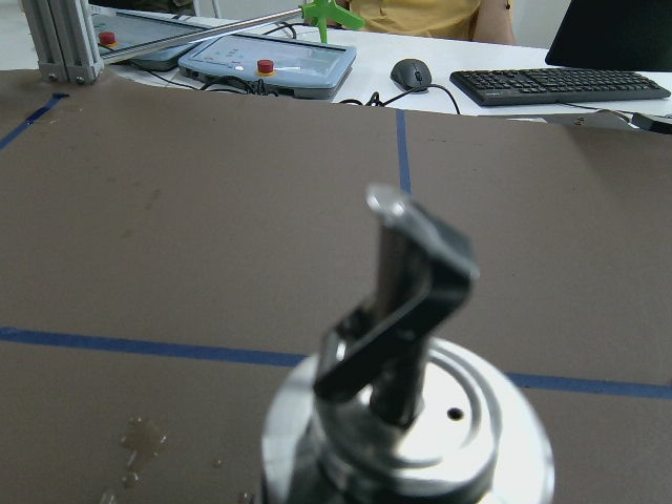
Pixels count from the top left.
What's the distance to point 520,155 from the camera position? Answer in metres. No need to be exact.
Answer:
0.54
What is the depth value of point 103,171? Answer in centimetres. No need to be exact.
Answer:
45
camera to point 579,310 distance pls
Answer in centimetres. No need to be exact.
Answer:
36
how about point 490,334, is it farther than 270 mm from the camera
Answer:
yes
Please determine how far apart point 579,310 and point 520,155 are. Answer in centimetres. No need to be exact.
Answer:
24
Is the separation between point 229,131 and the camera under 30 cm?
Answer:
no
